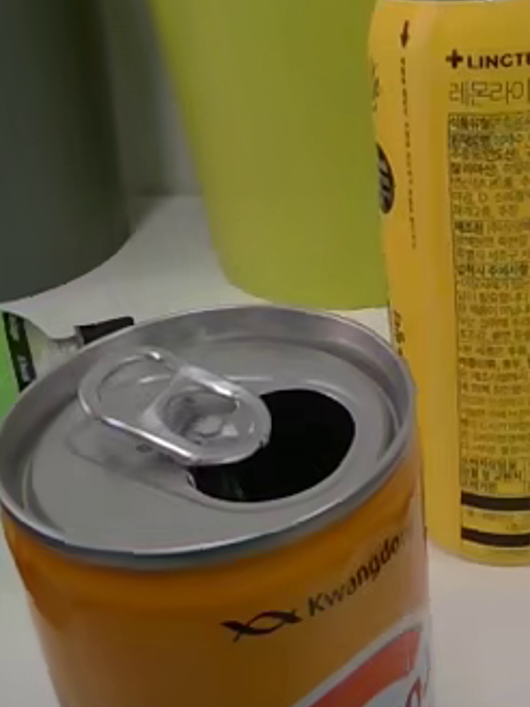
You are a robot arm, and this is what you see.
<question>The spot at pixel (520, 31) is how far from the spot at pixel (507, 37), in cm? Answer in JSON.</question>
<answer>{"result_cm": 0.3}</answer>
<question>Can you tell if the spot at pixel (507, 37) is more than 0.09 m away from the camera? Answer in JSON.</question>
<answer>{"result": true}</answer>
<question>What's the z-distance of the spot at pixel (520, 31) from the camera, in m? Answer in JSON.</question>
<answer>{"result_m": 0.176}</answer>
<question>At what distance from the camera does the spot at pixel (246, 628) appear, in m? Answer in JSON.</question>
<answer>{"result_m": 0.089}</answer>
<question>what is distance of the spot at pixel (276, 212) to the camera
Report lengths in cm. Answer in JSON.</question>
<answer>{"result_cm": 39.4}</answer>
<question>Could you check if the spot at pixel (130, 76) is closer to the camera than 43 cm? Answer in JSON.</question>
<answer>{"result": false}</answer>
